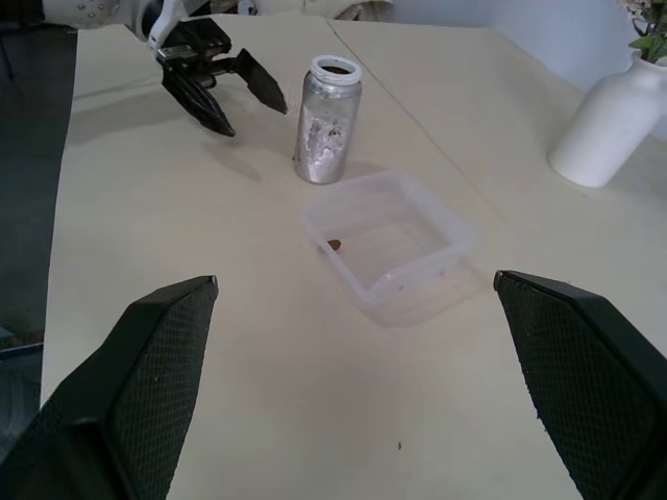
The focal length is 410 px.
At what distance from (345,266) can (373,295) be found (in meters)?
0.032

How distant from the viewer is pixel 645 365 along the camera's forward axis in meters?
0.061

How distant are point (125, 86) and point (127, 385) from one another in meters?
0.478

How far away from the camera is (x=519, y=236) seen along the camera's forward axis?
0.393m

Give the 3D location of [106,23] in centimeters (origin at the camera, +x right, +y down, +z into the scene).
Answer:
(-18.7, -18.9, 34.5)

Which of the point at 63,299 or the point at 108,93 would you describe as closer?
the point at 63,299

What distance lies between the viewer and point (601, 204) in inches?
18.22

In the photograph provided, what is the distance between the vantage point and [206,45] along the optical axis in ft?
1.191

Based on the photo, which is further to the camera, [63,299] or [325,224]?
[325,224]

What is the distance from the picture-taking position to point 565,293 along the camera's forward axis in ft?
0.253

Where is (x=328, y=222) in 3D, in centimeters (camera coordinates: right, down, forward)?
(0.0, -2.2, 35.7)

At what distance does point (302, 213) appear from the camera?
36.3 centimetres

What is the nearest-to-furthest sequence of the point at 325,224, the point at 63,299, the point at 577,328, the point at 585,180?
the point at 577,328 → the point at 63,299 → the point at 325,224 → the point at 585,180

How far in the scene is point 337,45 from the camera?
2.160ft

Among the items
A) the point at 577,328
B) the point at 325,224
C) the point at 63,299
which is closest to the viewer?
the point at 577,328

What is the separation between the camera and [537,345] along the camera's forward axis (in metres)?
0.083

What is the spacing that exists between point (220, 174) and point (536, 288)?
0.333 meters

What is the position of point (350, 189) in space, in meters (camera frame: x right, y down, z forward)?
(0.020, -0.054, 0.383)

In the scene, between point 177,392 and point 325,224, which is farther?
point 325,224

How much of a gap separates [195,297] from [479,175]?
0.432 meters

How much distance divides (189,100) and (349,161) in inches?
6.49

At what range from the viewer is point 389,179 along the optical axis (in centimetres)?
37.4

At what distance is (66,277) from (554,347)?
0.298 meters
